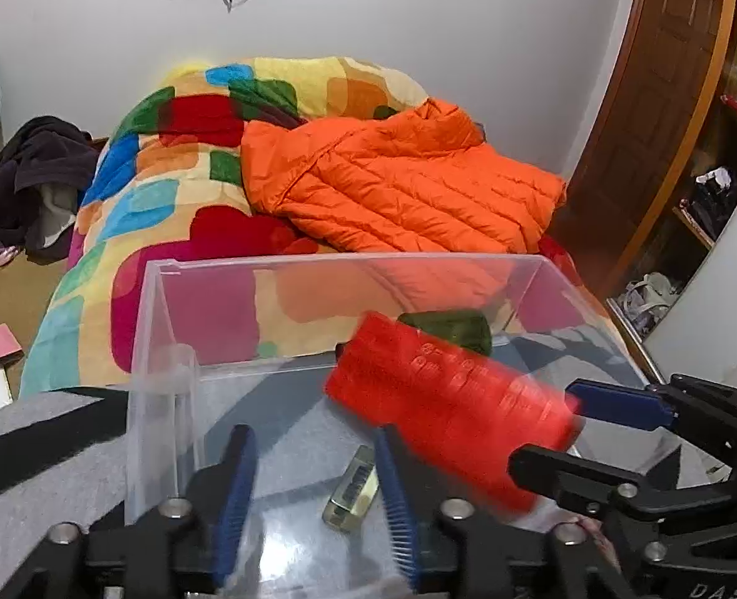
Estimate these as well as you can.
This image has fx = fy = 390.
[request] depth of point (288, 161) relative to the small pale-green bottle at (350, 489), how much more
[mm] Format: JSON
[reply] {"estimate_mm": 361}
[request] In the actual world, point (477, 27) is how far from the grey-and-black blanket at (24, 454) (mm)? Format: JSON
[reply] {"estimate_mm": 2012}
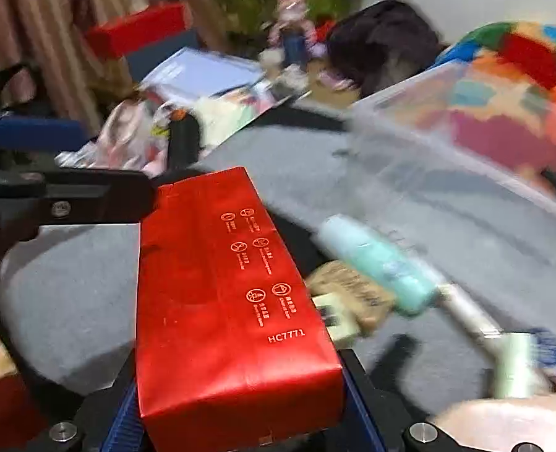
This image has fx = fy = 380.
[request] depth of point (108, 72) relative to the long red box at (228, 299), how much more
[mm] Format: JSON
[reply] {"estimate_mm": 893}
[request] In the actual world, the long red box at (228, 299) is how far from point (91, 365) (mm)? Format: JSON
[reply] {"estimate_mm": 92}
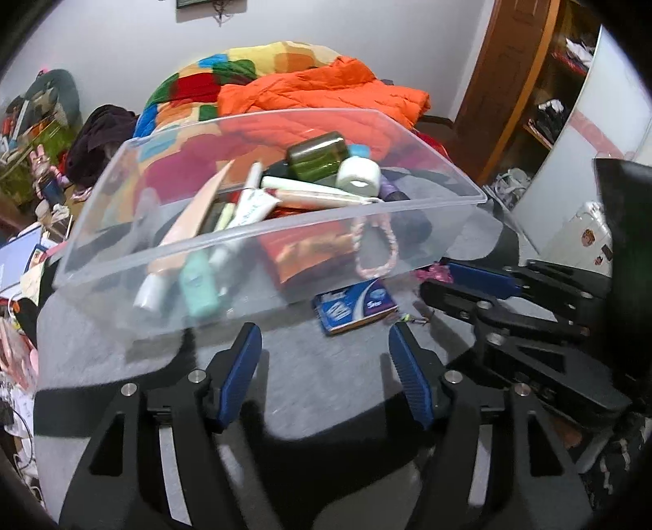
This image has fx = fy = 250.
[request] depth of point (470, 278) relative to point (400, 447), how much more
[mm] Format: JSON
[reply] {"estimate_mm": 46}
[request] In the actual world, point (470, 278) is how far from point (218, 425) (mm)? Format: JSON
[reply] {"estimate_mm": 166}
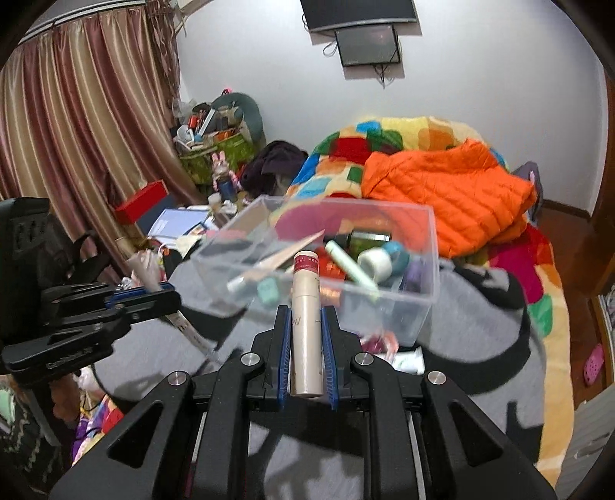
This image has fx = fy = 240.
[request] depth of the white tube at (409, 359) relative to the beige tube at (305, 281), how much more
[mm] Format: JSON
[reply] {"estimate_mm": 57}
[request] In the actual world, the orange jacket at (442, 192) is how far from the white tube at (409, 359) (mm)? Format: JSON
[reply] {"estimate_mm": 423}
